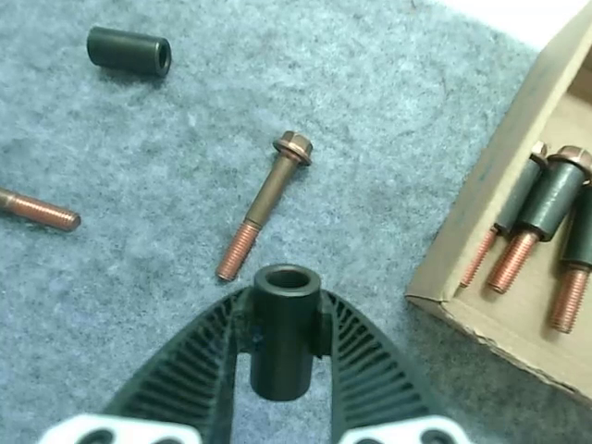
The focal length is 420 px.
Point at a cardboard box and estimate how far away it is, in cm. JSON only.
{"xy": [549, 111], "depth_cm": 15.7}
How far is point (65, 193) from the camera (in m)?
0.201
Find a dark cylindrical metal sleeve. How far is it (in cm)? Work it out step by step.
Location: (117, 50)
Endpoints: (125, 69), (132, 33)
Span in pixels = sqrt((132 - 125)^2 + (69 - 33)^2) = 37 px
Real span: about 1.7 cm
Distance = focal length * real span / span in pixels = 420 * 1.7 / 37 = 19.3 cm
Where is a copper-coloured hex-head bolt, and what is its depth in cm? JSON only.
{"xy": [294, 148], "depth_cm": 19.1}
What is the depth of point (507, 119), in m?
0.201
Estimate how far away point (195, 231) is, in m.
0.199
